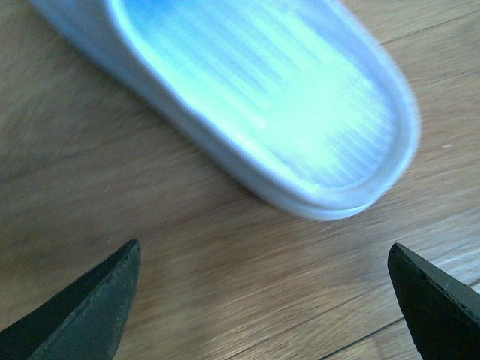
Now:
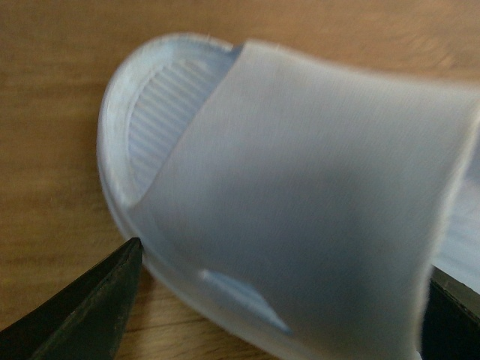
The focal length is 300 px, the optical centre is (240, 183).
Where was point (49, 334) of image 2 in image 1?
on the gripper
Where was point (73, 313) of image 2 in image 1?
on the gripper
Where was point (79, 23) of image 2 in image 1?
out of view
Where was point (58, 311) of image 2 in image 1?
on the gripper
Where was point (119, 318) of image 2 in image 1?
on the gripper
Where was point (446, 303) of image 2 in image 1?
on the gripper
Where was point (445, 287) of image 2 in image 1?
on the gripper
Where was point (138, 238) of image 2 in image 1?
on the gripper
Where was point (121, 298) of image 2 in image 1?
on the gripper
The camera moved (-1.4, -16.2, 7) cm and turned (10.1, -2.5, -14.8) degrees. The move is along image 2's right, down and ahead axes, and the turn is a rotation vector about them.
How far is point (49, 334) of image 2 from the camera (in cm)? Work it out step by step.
In image 1: it moves with the camera, so can't triangulate
Depth ≈ 6.0 cm
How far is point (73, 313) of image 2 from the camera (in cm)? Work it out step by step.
In image 1: it moves with the camera, so can't triangulate
Depth ≈ 6.6 cm
